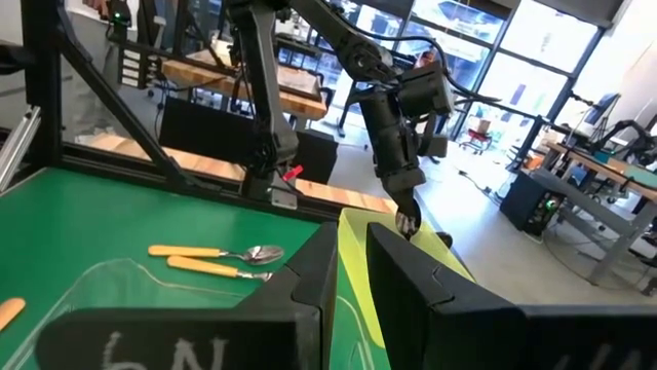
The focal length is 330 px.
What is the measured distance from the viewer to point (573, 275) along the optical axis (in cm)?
267.8

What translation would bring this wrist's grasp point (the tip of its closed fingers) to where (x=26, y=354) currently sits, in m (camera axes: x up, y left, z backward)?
(-0.140, 0.290, -0.199)

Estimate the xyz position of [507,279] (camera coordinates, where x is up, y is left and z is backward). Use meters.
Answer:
(-0.677, -1.279, -2.345)

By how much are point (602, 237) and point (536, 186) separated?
0.71 metres

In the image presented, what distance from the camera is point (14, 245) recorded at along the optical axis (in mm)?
415

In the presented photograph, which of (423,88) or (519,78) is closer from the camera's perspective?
(423,88)

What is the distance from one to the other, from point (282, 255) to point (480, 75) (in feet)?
15.45

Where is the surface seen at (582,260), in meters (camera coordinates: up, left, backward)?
(-0.687, -2.270, -2.932)

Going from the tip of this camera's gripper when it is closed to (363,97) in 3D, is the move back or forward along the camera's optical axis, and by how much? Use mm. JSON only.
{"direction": "forward", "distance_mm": 386}

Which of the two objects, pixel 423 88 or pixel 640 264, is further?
pixel 640 264

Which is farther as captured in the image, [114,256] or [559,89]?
[559,89]

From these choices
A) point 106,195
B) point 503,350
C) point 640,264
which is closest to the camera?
point 503,350

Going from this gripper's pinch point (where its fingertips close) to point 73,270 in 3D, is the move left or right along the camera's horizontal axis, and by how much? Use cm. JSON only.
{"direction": "left", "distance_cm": 32.2}

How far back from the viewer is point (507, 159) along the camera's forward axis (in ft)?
14.39

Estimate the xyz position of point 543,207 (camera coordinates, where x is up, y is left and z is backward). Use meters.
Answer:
(-0.223, -2.015, -3.079)

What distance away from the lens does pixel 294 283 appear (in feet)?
0.22

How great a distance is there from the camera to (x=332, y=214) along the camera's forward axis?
0.70 meters

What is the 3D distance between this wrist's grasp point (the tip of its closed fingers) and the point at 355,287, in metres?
0.44

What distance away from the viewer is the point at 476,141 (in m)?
4.52

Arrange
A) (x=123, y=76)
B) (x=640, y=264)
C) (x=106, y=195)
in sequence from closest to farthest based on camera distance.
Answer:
(x=106, y=195), (x=123, y=76), (x=640, y=264)

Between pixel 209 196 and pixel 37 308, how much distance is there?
0.32 metres

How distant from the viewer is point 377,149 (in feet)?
1.67

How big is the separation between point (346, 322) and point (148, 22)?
3125 millimetres

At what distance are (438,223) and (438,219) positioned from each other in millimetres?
74

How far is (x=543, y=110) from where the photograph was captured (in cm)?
442.8

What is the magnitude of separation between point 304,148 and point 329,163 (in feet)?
0.51

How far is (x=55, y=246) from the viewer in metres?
0.43
